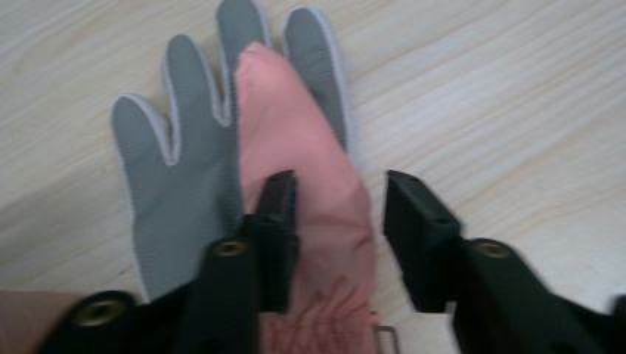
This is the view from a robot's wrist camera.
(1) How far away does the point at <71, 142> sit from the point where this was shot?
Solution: about 17.3 centimetres
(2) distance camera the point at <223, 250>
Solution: about 6.8 centimetres
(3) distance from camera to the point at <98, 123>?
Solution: about 17.5 centimetres
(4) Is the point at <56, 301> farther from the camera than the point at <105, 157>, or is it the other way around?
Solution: the point at <105, 157>
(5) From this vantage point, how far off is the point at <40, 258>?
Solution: about 15.8 centimetres
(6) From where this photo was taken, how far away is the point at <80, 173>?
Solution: about 16.8 centimetres
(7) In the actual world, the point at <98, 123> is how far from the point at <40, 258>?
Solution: about 7.4 centimetres
